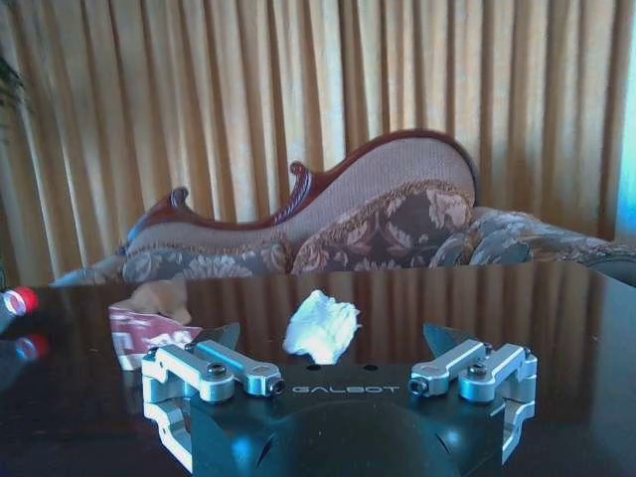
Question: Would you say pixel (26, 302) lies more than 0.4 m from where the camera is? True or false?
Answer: True

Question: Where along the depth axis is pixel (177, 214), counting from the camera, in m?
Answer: 1.82 m

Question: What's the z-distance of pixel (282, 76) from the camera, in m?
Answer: 2.18 m

